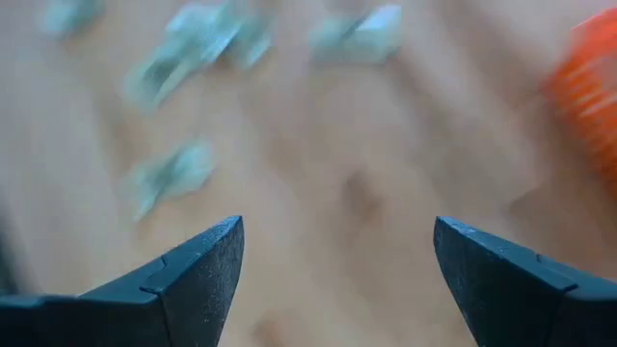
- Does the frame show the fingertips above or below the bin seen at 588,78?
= below
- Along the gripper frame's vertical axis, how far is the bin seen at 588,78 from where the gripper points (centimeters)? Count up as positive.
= 4.5
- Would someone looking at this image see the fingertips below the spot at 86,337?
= no
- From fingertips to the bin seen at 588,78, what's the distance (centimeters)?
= 17.0
